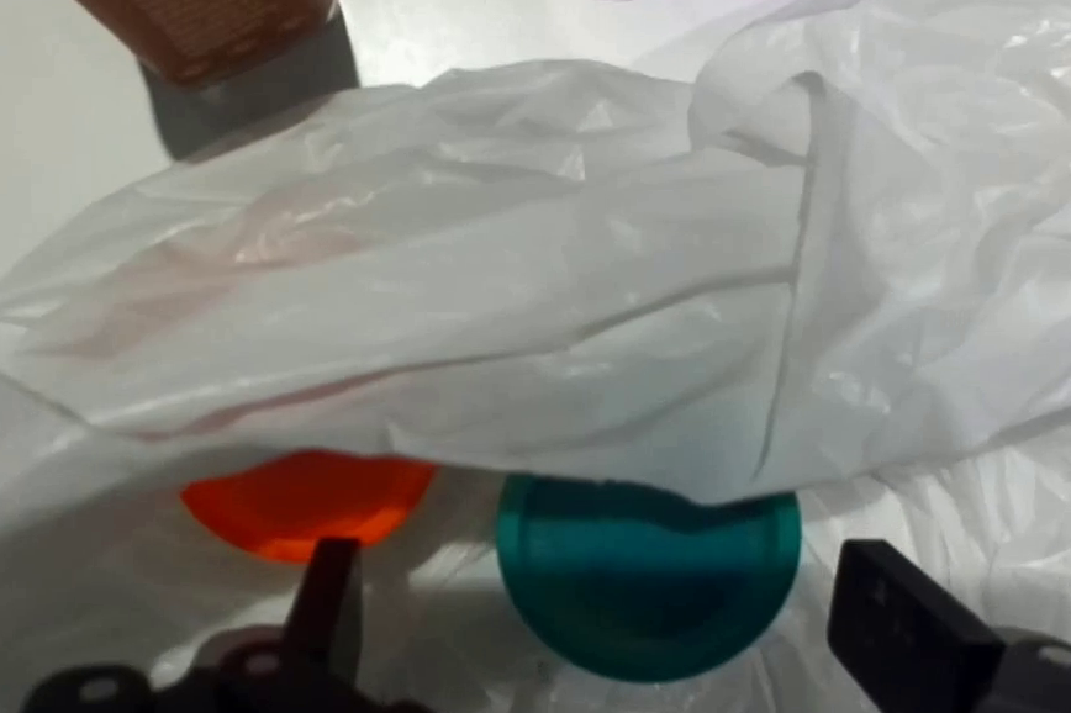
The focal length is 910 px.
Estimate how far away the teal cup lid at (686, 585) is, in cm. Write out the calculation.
Physical size ≈ 5.0 cm
Endpoints: (502, 573), (787, 592)
Size in pixels = √((787 - 502)² + (592 - 573)²) = 286 px
Distance = focal length · physical size / size in pixels = 910 · 5.0 / 286 = 15.9 cm
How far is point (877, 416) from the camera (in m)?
0.138
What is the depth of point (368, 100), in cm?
19.6
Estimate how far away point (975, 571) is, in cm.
19.5
